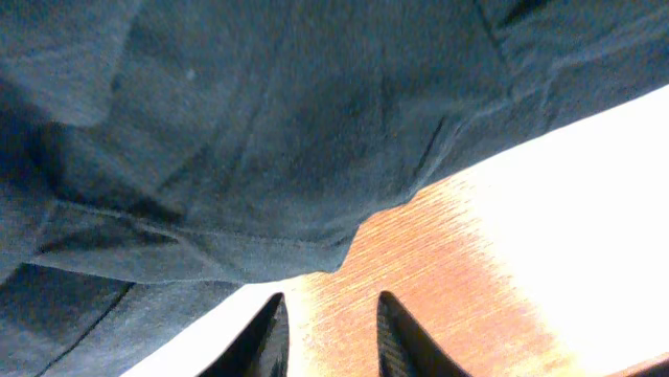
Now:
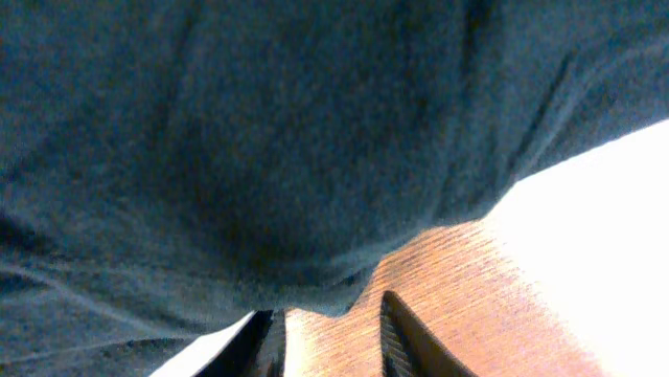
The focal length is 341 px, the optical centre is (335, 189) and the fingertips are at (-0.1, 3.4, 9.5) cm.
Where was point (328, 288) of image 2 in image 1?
[324, 247]
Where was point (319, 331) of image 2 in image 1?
[320, 286]
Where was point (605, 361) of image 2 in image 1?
[541, 315]
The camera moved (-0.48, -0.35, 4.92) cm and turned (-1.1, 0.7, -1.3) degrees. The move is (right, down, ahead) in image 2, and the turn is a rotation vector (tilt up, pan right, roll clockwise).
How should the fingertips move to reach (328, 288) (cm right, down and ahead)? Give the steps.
Match in image 1: (324, 247)
Lens distortion: small
Without the rotation = (324, 247) rotated by (1.1, -0.7, 1.3) degrees = (319, 240)
Shift in y = 240 - 288 = -48 px
Pixels from centre = 240 - 189 = 51 px
Depth = (focal length * move down - pixels from centre * move ahead) / shift = (341 * (-0.35) - 51 * 4.92) / (-48) = (-119.35 - 250.92) / (-48) = -370.27 / (-48) = 7.7 cm
Right of the camera = (x - centre x) * depth / focal length = (328 - 335) * 7.7 / 341 = -0.2 cm
Down from the camera = (y - centre y) * depth / focal length = (288 - 189) * 7.7 / 341 = 2.2 cm
From the fingertips = (right, down, depth) - fingertips = (-0.2, 2.2, 7.7) - (-0.1, 3.4, 9.5) = (-0.1, -1.2, -1.8) cm
Between the fingers? maybe
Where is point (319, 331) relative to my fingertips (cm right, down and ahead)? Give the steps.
Match in image 1: (320, 286)
Lens distortion: small
Without the rotation = (320, 286) rotated by (1.1, -0.7, 1.3) degrees = (314, 279)
Shift in y = 279 - 331 = -52 px
Pixels from centre = 279 - 189 = 90 px
Depth = (focal length * move down - pixels from centre * move ahead) / shift = (341 * (-0.35) - 90 * 4.92) / (-52) = (-119.35 - 442.8) / (-52) = -562.15 / (-52) = 10.8 cm
Right of the camera = (x - centre x) * depth / focal length = (319 - 335) * 10.8 / 341 = -0.5 cm
Down from the camera = (y - centre y) * depth / focal length = (331 - 189) * 10.8 / 341 = 4.5 cm
From the fingertips = (right, down, depth) - fingertips = (-0.5, 4.5, 10.8) - (-0.1, 3.4, 9.5) = (-0.4, 1.1, 1.3) cm
Between the fingers? maybe
